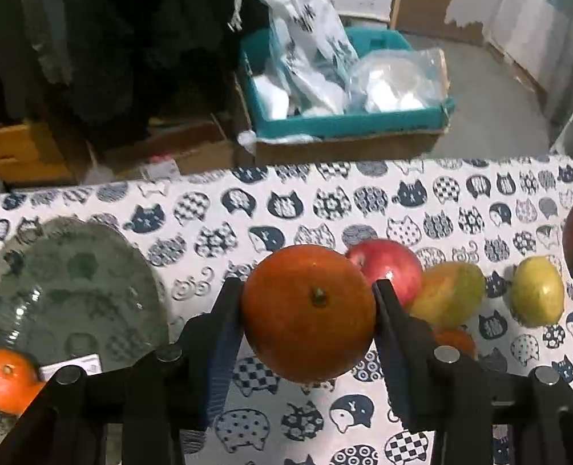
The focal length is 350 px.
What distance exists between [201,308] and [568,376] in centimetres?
40.5

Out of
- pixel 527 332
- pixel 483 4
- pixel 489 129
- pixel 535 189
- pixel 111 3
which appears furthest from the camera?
pixel 483 4

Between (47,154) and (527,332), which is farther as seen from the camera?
(47,154)

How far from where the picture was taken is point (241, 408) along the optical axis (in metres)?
0.253

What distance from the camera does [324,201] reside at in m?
0.382

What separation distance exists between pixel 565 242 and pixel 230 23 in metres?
0.486

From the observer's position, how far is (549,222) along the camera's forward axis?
399mm

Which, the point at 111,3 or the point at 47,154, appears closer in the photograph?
the point at 111,3

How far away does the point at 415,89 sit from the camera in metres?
0.545

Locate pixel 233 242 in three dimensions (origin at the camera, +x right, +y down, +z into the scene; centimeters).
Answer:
(-5.1, 1.0, 33.1)

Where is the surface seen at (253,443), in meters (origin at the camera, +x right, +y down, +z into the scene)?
(-0.028, 0.165, 0.238)

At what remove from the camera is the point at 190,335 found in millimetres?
88

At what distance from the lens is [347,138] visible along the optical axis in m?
0.532

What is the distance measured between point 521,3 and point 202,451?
6.749 ft

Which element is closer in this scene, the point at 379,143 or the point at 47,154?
the point at 379,143

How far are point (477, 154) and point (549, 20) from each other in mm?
981

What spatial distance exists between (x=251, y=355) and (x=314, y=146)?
358mm

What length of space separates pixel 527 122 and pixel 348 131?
116.3 centimetres

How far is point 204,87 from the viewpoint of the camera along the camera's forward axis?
0.636 metres

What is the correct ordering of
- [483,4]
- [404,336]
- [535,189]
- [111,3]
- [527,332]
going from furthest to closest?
[483,4]
[535,189]
[111,3]
[527,332]
[404,336]

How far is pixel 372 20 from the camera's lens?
669mm

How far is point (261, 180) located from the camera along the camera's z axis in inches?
14.92

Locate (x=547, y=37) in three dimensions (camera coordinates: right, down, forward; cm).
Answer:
(127.6, -92.0, 115.9)
